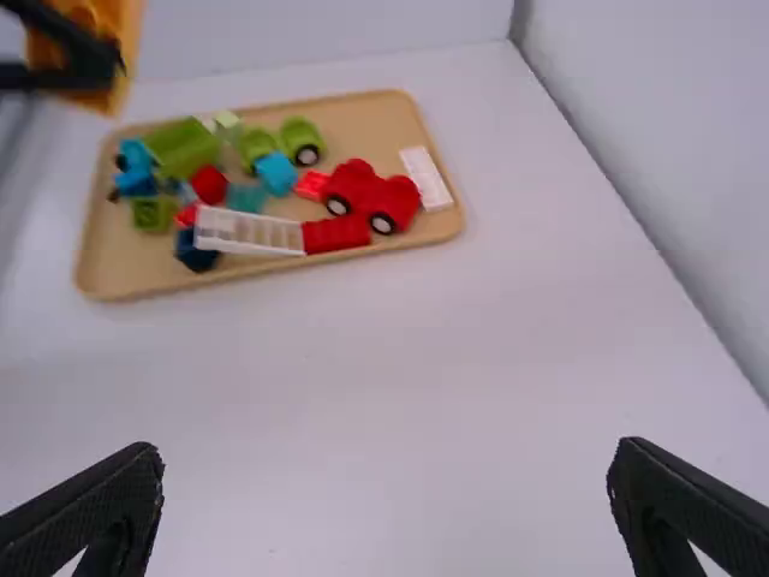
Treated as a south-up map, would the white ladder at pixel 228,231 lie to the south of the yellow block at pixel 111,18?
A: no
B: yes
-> A
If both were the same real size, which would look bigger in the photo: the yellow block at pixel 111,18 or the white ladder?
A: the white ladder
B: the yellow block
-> B
